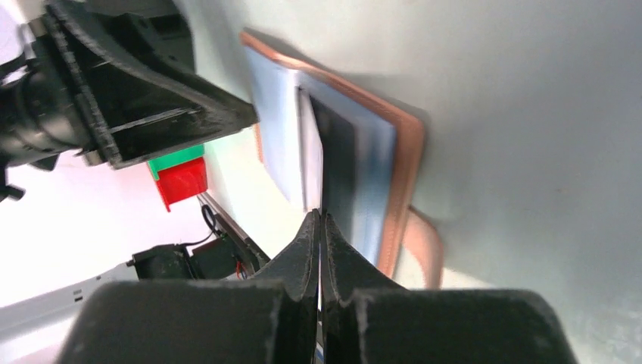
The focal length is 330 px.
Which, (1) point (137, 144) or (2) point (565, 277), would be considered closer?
(2) point (565, 277)

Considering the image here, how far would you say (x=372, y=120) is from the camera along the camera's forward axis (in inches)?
4.92

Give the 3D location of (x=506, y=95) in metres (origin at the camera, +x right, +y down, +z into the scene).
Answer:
(0.049, -0.023, 0.087)

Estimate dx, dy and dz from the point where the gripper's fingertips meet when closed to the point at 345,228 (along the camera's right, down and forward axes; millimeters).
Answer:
(13, 7, 17)

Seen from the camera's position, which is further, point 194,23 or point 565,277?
point 194,23

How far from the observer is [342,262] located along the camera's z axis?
88 mm

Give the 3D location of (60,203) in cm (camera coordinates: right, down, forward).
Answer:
(-52.5, 4.3, 64.3)

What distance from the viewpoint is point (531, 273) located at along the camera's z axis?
0.099m

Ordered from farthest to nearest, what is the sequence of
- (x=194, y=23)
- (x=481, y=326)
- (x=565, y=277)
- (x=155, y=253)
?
1. (x=155, y=253)
2. (x=194, y=23)
3. (x=565, y=277)
4. (x=481, y=326)

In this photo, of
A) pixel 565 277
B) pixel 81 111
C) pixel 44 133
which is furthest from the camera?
pixel 44 133

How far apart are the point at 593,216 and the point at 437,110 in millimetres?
51

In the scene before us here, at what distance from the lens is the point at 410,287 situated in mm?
161

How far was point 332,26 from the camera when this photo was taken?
0.137 meters

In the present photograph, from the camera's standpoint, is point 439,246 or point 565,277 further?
point 439,246

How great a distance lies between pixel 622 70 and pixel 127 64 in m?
0.225

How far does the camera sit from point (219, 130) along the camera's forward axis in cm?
20.8

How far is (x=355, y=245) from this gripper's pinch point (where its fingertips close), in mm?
28

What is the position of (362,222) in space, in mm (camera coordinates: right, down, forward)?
(18, 19, 155)

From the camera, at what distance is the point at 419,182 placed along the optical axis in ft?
0.417

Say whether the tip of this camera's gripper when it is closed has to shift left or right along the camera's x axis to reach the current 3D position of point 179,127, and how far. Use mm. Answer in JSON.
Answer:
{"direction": "left", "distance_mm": 91}

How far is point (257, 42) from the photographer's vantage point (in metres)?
0.193

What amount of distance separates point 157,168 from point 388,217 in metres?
0.421

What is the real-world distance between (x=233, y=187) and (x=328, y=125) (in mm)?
298

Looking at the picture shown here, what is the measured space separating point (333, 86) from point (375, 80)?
0.025m

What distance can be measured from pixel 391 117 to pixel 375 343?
101 mm

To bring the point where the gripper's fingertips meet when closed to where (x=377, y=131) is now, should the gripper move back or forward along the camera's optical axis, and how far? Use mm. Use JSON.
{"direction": "back", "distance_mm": 25}

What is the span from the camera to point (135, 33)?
0.762 ft
